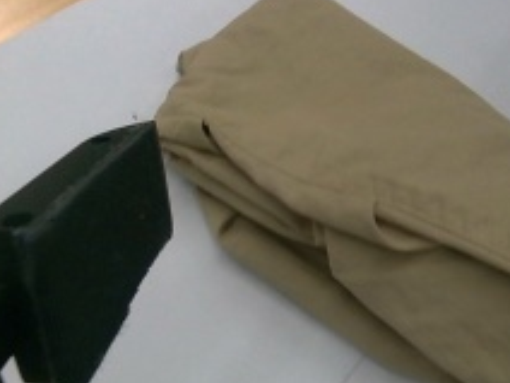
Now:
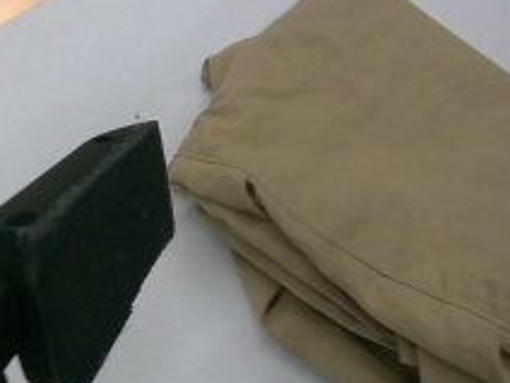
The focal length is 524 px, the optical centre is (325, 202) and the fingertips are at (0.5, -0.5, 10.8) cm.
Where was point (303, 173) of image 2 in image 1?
[250, 121]
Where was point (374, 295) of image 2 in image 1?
[293, 194]
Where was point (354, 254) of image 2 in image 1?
[282, 168]
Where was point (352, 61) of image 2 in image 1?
[291, 46]
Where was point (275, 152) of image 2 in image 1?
[229, 109]
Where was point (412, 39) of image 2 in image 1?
[339, 30]
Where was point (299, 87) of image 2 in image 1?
[250, 66]
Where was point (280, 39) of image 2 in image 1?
[235, 32]
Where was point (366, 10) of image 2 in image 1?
[304, 10]
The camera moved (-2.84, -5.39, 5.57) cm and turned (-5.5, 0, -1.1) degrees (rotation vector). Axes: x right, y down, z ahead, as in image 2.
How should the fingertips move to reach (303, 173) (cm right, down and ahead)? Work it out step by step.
Match in image 1: (250, 121)
Lens distortion: small
With the camera's turn undone = (250, 121) rotated by (5.5, 0, 1.1) degrees = (251, 67)
Parallax in y = 67 - 173 = -106 px
Pixels from centre = 67 - 202 = -135 px
Depth = (focal length · move down - pixels from centre · move ahead) / parallax = (524 · (-5.39) - (-135) · 5.57) / (-106) = (-2824.36 - (-751.95)) / (-106) = -2072.41 / (-106) = 19.6 cm
Right of the camera = (x - centre x) · depth / focal length = (303 - 325) · 19.6 / 524 = -0.8 cm
Down from the camera = (y - centre y) · depth / focal length = (173 - 202) · 19.6 / 524 = -1.1 cm
Offset = (right, down, depth) - fingertips = (-0.8, -1.1, 19.6) - (0.5, -0.5, 10.8) = (-1.3, -0.6, 8.8) cm
Between the fingers? no
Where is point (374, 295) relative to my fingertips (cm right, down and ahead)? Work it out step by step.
Match in image 1: (293, 194)
Lens distortion: small
With the camera's turn undone = (293, 194) rotated by (5.5, 0, 1.1) degrees = (293, 143)
Parallax in y = 143 - 295 = -152 px
Pixels from centre = 143 - 202 = -59 px
Depth = (focal length · move down - pixels from centre · move ahead) / parallax = (524 · (-5.39) - (-59) · 5.57) / (-152) = (-2824.36 - (-328.63)) / (-152) = -2495.73 / (-152) = 16.4 cm
Right of the camera = (x - centre x) · depth / focal length = (374 - 325) · 16.4 / 524 = 1.5 cm
Down from the camera = (y - centre y) · depth / focal length = (295 - 202) · 16.4 / 524 = 2.9 cm
Offset = (right, down, depth) - fingertips = (1.5, 2.9, 16.4) - (0.5, -0.5, 10.8) = (1.0, 3.4, 5.6) cm
Between the fingers? no
